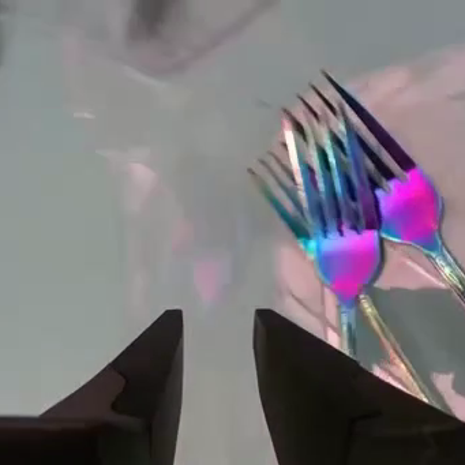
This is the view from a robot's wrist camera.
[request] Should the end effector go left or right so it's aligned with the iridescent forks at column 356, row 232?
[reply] Confirmed: right.
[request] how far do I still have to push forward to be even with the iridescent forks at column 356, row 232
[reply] 58 mm from the fingertips.
